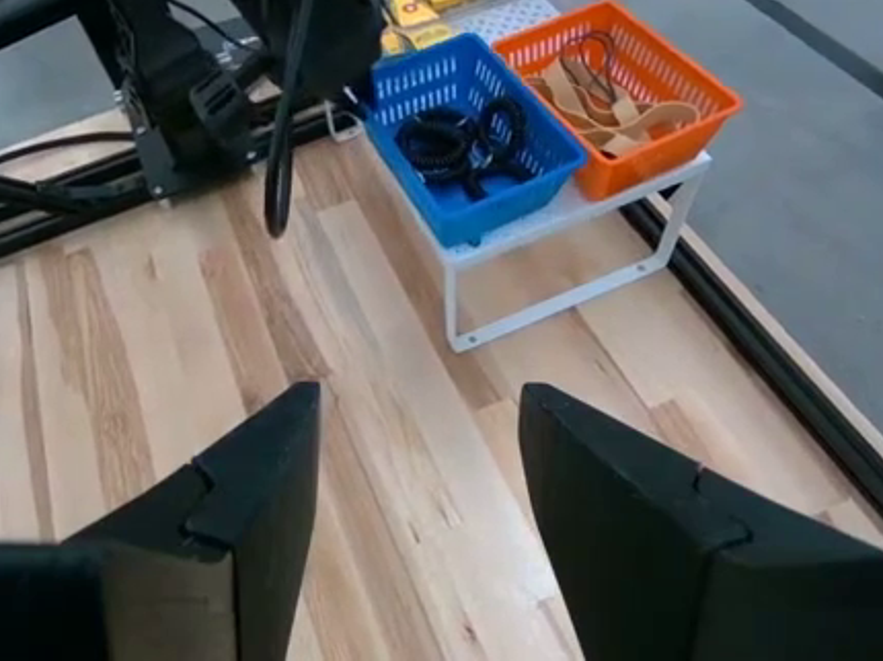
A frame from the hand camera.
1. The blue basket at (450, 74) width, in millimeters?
~115 millimeters
